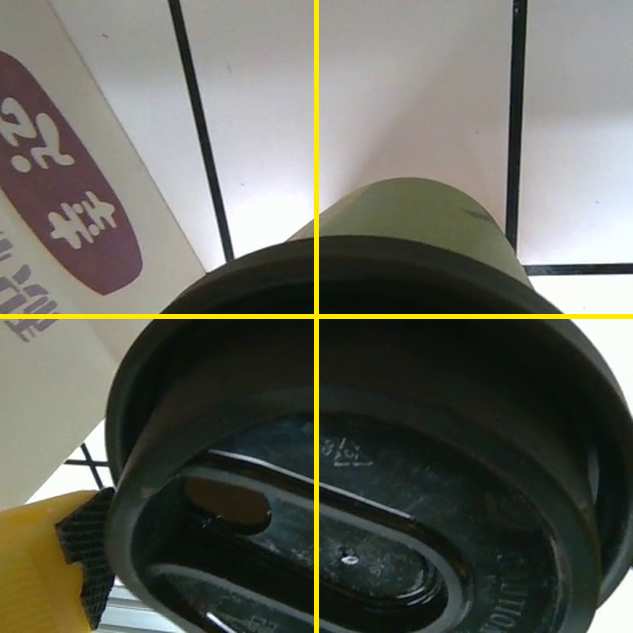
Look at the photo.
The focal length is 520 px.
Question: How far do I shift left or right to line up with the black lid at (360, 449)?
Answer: Left 0.002 m

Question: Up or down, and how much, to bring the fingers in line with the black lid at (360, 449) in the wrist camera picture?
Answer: Up 0.030 m

